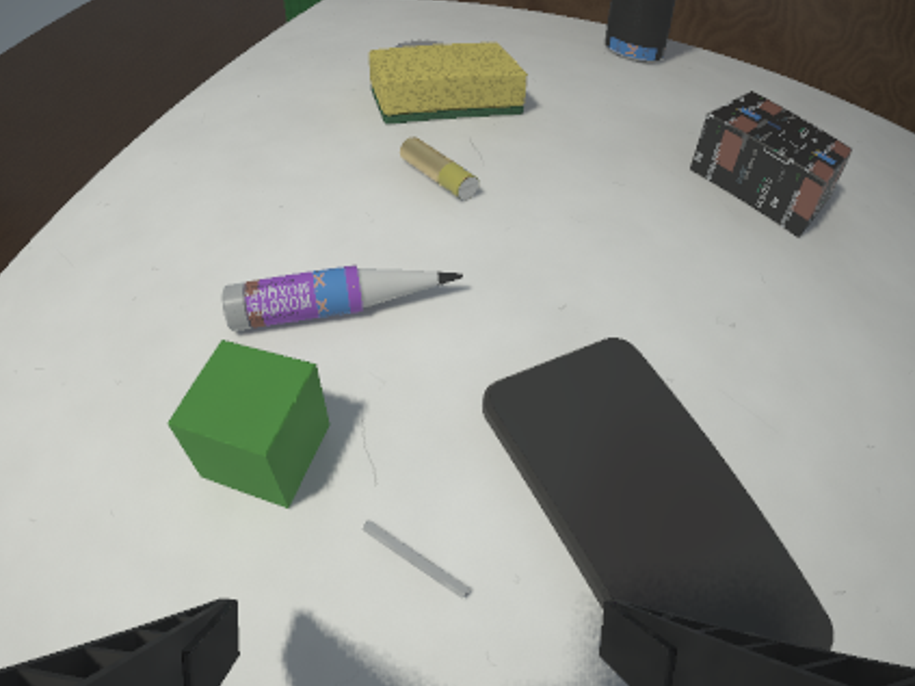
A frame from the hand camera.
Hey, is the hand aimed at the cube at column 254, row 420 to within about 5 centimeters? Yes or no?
no

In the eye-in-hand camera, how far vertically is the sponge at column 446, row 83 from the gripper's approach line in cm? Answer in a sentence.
It's 25.6 centimeters up.

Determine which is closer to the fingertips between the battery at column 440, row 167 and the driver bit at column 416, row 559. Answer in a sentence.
It's the driver bit that's closer.

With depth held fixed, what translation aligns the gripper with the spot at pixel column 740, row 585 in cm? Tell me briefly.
10.2 centimeters right and 0.2 centimeters up, roughly.

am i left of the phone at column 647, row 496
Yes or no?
yes

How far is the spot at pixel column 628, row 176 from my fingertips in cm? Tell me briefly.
Around 27.5 centimeters to the spot at pixel column 628, row 176.

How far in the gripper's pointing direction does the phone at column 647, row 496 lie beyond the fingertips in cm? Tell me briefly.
Estimated 3.6 centimeters.

